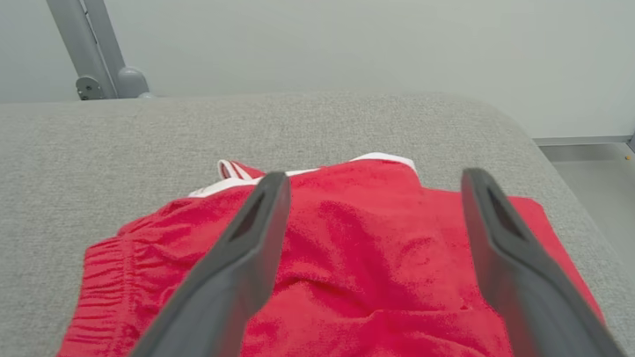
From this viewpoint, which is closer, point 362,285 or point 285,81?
point 362,285

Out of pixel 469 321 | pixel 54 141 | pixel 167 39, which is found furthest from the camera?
pixel 167 39

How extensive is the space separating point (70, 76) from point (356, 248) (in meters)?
0.680

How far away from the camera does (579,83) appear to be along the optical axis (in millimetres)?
719

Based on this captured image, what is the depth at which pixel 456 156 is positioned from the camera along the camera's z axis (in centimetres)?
33.8

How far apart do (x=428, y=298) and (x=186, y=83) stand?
0.638m

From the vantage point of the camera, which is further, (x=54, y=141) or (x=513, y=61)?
(x=513, y=61)

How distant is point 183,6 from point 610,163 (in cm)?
91.0

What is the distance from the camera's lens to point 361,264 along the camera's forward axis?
18.2 centimetres

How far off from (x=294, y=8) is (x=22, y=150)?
1.366 ft

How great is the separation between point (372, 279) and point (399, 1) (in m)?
0.548

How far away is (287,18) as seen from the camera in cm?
64.6

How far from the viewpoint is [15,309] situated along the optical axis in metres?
0.239

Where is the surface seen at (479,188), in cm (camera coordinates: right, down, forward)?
(3.7, 0.2, 9.6)

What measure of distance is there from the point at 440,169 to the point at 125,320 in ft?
0.774

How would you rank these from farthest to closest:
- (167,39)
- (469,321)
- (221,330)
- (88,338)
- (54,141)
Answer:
1. (167,39)
2. (54,141)
3. (469,321)
4. (88,338)
5. (221,330)

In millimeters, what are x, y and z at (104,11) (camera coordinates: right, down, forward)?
(-307, -242, 643)

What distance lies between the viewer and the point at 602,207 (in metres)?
0.808

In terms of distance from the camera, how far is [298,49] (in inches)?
26.78

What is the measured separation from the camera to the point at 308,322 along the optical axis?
0.160 m

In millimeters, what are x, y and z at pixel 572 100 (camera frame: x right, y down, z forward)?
(464, -140, 742)

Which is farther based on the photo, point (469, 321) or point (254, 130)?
point (254, 130)

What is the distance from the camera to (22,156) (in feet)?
1.109
